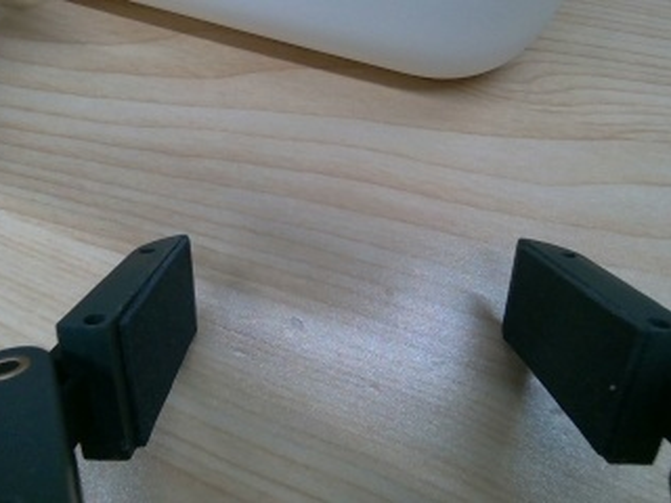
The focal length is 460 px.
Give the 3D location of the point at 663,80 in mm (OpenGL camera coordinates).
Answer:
(103, 54, -148)

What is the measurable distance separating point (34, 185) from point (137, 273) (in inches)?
2.73

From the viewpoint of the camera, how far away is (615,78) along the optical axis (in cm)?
14.7

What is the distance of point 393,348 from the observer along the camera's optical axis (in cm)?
10.1

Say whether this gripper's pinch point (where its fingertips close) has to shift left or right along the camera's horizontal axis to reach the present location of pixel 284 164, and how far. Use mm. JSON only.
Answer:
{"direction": "left", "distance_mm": 18}

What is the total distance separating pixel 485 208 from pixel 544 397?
0.048m

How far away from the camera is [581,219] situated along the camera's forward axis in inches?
4.74

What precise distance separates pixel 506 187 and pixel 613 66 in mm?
67

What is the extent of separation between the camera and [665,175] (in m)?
0.129

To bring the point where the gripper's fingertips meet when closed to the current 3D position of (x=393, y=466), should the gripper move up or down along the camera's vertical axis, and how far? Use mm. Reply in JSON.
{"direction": "down", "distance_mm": 36}

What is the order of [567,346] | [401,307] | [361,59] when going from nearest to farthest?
[567,346] < [401,307] < [361,59]

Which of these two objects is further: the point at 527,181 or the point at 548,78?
the point at 548,78

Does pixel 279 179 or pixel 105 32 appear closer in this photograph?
pixel 279 179

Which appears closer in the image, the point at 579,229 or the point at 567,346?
the point at 567,346

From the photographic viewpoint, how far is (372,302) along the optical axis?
0.349 ft

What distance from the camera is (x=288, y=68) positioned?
143 millimetres

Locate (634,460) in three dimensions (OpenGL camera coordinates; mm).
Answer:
(42, -29, -66)

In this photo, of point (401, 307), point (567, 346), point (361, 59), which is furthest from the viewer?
point (361, 59)

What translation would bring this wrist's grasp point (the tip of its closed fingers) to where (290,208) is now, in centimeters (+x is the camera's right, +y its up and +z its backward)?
(-1.5, 1.8, -0.5)

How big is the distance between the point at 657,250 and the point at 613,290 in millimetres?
61

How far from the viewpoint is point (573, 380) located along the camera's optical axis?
7.3 centimetres

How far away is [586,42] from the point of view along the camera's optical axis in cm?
15.5

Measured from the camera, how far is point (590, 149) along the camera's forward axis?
0.132 metres

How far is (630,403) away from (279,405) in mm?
61

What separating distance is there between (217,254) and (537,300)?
71 millimetres

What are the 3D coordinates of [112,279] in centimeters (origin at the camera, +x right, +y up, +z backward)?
(-3.6, -0.5, -7.2)

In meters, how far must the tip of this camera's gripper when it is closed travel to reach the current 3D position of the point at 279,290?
0.018
